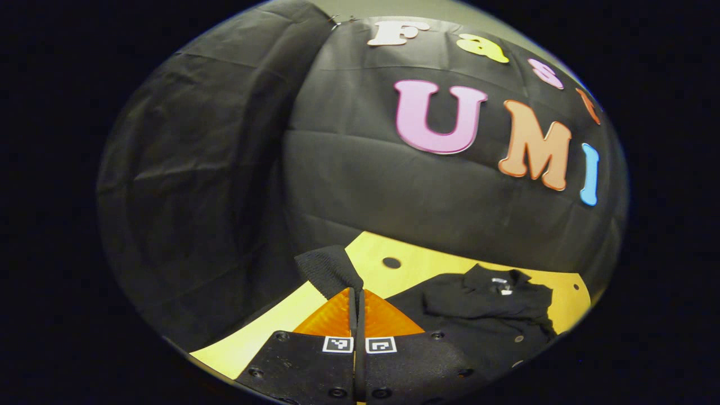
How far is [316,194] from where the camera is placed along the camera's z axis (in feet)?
2.097

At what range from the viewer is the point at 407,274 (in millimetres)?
356

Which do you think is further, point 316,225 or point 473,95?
point 316,225

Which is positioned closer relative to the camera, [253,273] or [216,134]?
[216,134]

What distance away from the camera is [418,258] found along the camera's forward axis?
0.436 metres

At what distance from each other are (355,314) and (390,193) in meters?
0.486

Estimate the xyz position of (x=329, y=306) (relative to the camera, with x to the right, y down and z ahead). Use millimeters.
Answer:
(-21, 79, 102)

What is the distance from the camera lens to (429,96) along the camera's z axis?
45.0cm

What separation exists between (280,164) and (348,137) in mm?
299

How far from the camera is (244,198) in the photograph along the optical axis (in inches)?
19.55

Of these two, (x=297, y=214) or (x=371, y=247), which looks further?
(x=297, y=214)

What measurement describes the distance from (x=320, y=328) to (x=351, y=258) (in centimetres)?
32.9

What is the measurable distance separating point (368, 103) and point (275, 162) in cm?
42.9

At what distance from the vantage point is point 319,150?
23.69 inches

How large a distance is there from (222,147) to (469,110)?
74.2 cm

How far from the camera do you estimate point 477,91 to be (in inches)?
14.67

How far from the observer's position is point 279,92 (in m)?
0.485

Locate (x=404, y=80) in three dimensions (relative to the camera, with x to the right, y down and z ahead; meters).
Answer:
(0.158, -0.495, 0.468)

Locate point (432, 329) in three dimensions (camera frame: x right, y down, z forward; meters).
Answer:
(0.114, 0.222, 0.196)

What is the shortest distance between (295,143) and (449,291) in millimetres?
718

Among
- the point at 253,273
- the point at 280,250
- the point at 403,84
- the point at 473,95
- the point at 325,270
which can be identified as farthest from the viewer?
the point at 280,250

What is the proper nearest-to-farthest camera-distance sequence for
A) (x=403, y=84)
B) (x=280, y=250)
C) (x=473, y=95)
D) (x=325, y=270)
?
(x=325, y=270), (x=473, y=95), (x=403, y=84), (x=280, y=250)

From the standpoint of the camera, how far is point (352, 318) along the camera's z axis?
0.284 feet
